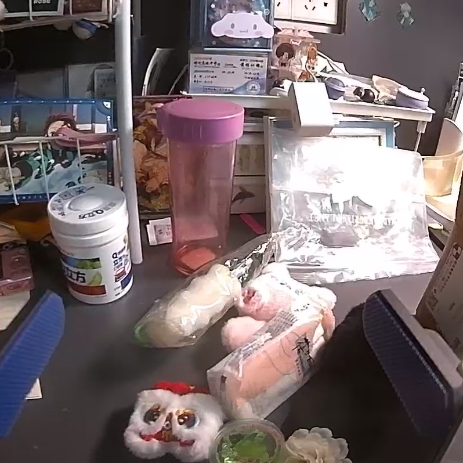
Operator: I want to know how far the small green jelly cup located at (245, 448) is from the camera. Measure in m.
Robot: roughly 0.173 meters
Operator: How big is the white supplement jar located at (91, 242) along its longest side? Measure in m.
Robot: roughly 0.113 meters
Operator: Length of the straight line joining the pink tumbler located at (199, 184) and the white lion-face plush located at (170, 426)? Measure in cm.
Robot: roughly 19.7 centimeters
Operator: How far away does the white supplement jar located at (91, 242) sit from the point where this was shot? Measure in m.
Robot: roughly 0.279 meters
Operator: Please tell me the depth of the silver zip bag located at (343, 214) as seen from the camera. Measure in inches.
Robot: roughly 15.2 inches
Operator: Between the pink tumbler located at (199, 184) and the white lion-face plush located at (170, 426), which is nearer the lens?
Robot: the white lion-face plush
